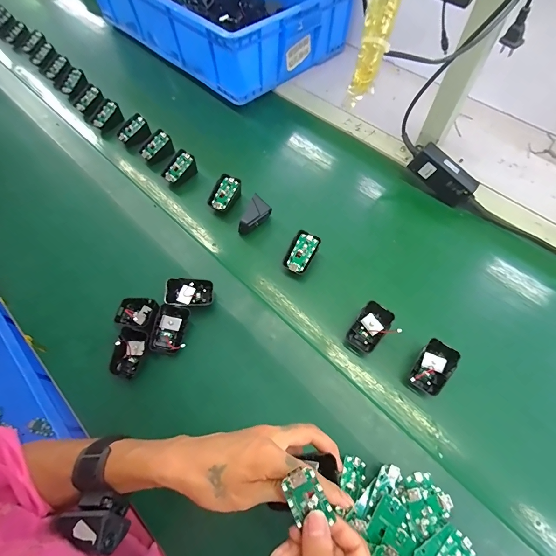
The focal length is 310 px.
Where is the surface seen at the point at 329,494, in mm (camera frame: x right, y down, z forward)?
(44, 184, 263)

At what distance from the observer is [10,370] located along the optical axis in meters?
0.960

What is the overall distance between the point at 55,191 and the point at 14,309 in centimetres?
44.6

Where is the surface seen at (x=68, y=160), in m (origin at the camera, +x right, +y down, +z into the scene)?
(-0.516, -0.291, 0.767)

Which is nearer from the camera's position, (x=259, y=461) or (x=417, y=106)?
(x=259, y=461)

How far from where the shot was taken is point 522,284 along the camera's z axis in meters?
0.502

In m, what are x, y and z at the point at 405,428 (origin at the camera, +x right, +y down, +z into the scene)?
(0.167, 0.197, 0.408)

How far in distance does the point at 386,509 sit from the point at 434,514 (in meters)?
0.055

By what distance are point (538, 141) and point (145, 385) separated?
89.5 cm

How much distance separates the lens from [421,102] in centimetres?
50.2

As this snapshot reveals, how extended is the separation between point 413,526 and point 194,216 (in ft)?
1.835

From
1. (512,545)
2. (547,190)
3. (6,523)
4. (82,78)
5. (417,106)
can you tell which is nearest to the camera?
(6,523)

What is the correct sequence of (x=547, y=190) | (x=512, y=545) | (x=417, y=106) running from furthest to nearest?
(x=547, y=190) > (x=417, y=106) > (x=512, y=545)

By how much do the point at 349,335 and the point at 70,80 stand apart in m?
0.917

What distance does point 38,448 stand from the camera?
33.0 centimetres

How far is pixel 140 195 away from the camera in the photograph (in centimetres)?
60.3

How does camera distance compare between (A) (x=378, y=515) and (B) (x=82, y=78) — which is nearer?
(A) (x=378, y=515)

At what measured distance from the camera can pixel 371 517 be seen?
346 millimetres

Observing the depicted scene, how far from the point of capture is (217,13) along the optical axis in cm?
88.3

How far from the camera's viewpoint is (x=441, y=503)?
1.168 feet

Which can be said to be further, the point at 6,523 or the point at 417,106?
the point at 417,106

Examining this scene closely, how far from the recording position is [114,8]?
34.41 inches

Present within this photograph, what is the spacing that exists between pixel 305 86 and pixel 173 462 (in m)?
0.809
